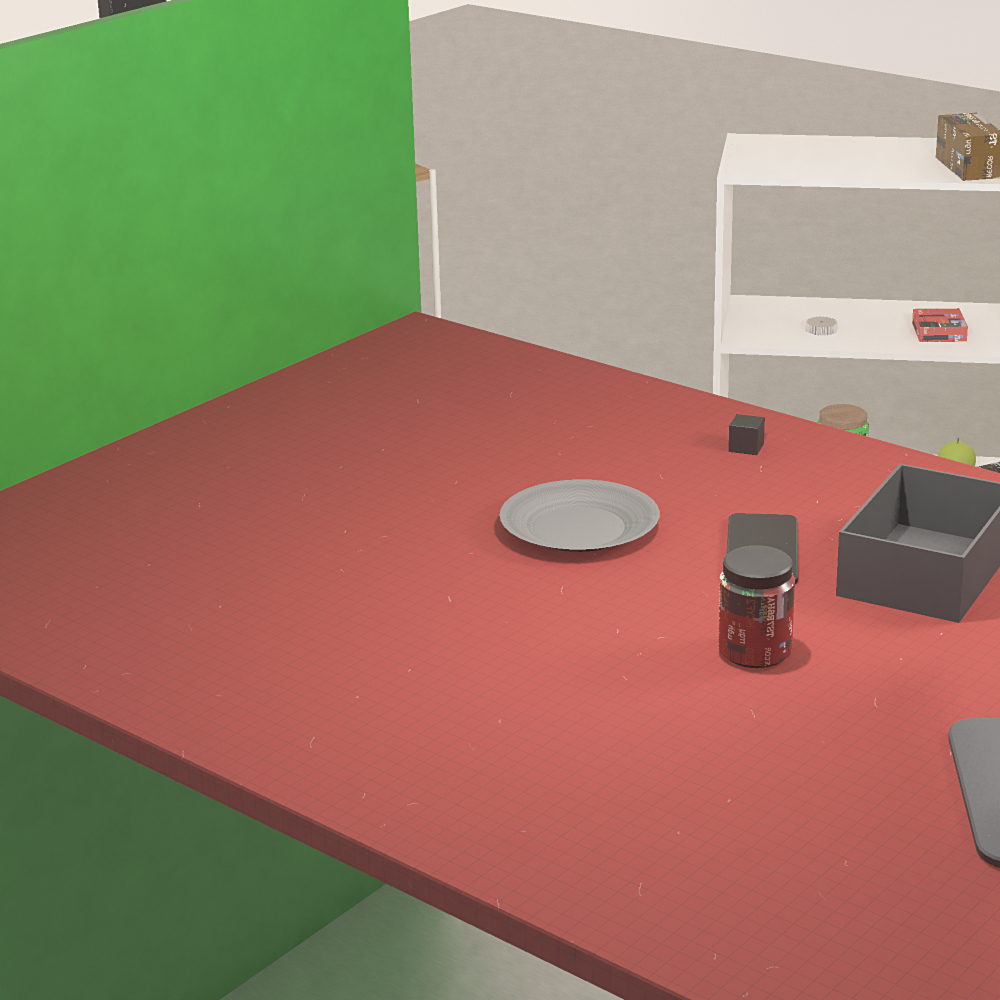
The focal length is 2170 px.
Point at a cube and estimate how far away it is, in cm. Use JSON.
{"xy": [746, 434], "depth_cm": 246.1}
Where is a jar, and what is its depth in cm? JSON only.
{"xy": [756, 606], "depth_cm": 200.1}
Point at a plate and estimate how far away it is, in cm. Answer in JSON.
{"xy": [579, 514], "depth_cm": 233.1}
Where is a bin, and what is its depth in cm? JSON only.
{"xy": [924, 523], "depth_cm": 228.0}
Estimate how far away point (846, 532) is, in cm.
212.8
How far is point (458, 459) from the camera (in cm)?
247.7
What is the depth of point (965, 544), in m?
2.248
